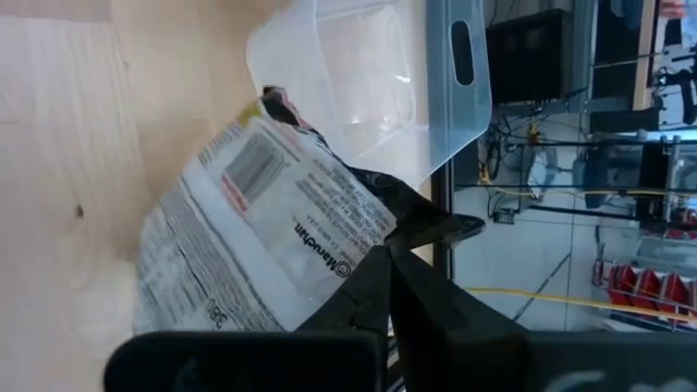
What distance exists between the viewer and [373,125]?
1.109 feet

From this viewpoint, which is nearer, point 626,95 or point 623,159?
point 626,95

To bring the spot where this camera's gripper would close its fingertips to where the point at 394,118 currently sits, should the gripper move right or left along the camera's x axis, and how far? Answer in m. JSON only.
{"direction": "right", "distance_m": 0.036}

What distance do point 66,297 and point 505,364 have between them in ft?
0.708

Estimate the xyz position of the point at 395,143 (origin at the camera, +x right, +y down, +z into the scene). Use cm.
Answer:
(4.8, -5.9, 36.8)

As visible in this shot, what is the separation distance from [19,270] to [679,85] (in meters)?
2.859

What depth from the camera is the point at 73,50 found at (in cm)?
16.8

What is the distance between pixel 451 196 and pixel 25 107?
0.373 m

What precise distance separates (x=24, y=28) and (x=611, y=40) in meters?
2.599

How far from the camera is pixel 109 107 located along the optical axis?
0.182 m

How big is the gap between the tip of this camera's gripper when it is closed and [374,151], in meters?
0.244

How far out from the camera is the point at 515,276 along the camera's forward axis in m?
3.156

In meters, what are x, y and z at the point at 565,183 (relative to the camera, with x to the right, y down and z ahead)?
(1.739, -0.131, 2.819)

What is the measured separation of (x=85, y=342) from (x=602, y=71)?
2589mm

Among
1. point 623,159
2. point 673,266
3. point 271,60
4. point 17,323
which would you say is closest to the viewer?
point 17,323

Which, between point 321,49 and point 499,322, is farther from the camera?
point 321,49

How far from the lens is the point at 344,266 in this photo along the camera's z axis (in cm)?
11.8

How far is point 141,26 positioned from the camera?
187mm

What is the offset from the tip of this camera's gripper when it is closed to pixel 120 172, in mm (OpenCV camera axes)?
(-134, -33, 80)

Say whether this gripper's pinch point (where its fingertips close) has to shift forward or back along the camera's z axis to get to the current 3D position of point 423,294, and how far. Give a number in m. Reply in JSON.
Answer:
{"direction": "back", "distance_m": 0.037}

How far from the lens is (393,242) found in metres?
0.112

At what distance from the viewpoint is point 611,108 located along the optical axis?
6.592 ft

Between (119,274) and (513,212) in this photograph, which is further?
(513,212)

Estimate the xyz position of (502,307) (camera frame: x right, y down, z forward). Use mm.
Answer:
(1317, 926, 3020)

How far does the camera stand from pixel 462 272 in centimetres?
240.5

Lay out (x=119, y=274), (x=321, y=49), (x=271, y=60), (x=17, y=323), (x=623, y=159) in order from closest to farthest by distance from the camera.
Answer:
1. (x=17, y=323)
2. (x=119, y=274)
3. (x=271, y=60)
4. (x=321, y=49)
5. (x=623, y=159)

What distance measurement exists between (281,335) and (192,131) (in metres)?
0.206
